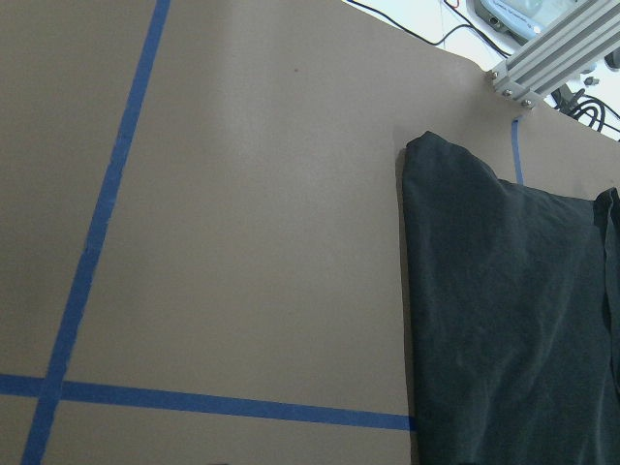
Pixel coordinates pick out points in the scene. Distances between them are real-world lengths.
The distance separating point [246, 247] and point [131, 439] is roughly 13.9 cm.
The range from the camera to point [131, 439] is 25.2 cm.
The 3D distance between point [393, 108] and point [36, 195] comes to 32.4 cm.
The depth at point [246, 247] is 32.5 cm.
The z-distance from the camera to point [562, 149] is 57.1 cm.
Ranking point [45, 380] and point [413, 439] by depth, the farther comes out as point [413, 439].
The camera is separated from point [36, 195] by 27.4 cm.
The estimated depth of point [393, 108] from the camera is 45.2 cm.
